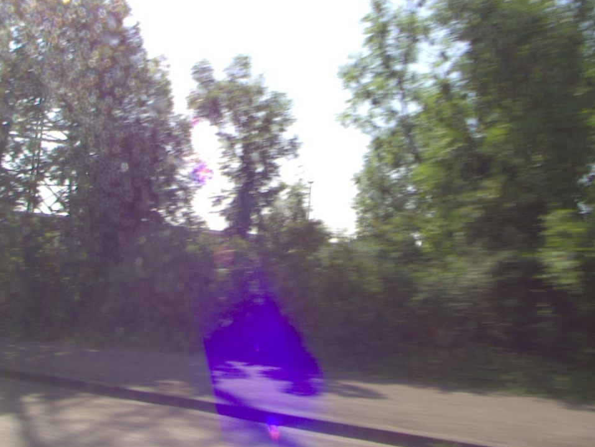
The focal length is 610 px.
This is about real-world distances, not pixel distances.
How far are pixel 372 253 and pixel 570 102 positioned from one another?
12.8 ft

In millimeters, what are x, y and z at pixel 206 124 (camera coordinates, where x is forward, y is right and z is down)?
(11427, -1721, -1785)

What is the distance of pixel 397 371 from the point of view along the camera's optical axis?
775 cm

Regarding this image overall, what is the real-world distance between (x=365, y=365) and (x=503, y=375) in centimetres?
167

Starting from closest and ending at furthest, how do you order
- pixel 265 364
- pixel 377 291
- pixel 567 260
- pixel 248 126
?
pixel 567 260 → pixel 377 291 → pixel 265 364 → pixel 248 126

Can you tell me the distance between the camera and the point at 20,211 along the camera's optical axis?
1311 cm

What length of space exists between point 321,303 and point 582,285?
10.7 feet

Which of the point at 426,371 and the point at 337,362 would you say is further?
the point at 337,362

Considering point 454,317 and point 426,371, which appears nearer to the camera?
point 426,371

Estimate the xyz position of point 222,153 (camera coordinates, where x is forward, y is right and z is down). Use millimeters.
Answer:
(12369, -1554, -1366)

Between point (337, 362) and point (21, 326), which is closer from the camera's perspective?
point (337, 362)

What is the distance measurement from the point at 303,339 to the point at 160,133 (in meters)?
5.74

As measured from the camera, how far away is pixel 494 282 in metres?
7.50

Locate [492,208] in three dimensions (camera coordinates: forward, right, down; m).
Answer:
(8.26, 2.49, -0.18)

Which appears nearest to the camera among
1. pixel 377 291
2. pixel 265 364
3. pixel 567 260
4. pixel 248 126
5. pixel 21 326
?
pixel 567 260

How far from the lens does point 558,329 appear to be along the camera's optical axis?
25.0 ft

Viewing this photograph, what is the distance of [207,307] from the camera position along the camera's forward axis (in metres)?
9.95

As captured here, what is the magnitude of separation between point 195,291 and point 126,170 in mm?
2567

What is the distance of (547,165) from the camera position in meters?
8.58

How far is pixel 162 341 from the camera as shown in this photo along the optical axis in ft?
32.4

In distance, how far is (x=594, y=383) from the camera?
6735 millimetres

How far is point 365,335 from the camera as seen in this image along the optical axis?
326 inches

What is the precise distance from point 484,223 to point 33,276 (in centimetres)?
917
